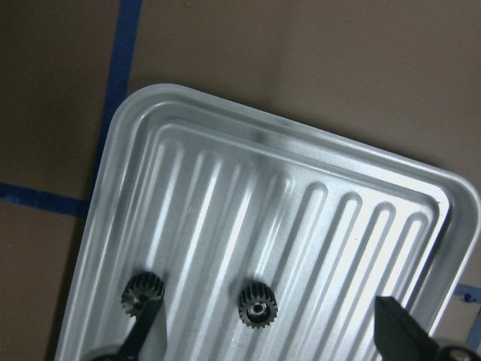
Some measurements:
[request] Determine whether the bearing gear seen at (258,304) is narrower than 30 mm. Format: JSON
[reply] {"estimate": true}
